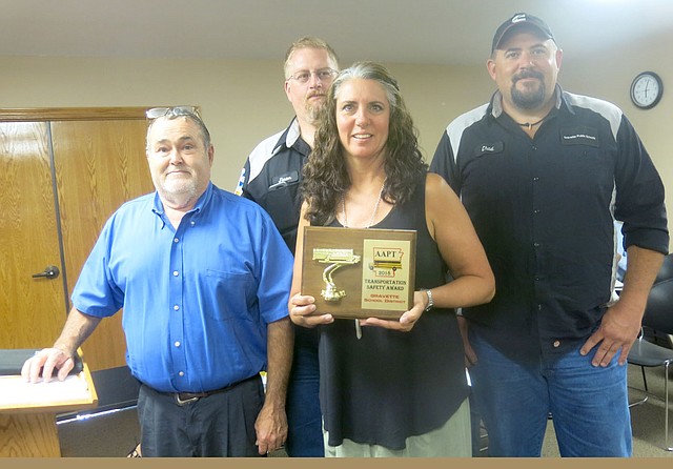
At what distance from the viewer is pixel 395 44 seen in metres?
0.98

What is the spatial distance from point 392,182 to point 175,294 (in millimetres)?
458

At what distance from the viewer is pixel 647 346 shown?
1.96 metres

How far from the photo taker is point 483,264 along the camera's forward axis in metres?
0.87

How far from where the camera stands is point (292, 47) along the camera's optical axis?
1028 millimetres

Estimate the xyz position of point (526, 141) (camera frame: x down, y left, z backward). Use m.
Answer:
(-0.18, -0.37, -0.95)

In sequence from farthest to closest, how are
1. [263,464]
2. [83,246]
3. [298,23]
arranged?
[83,246], [298,23], [263,464]

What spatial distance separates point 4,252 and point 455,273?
109cm

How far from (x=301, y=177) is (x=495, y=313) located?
19.7 inches

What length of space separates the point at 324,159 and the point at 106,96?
1.60 feet

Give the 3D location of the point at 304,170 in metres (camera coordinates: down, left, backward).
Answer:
(-0.12, 0.06, -0.94)

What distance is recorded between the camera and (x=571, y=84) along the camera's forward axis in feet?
3.21

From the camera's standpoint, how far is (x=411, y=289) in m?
0.78

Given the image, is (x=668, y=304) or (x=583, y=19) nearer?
(x=583, y=19)

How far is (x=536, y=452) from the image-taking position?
1011mm

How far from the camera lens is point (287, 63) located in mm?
1047

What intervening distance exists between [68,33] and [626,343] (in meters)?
1.25

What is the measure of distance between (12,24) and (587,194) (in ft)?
3.73

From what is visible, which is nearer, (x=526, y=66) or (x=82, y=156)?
(x=526, y=66)

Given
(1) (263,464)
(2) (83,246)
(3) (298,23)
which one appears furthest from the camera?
(2) (83,246)

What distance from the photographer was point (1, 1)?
35.4 inches

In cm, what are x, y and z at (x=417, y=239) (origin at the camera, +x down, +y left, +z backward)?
(1, -14, -83)
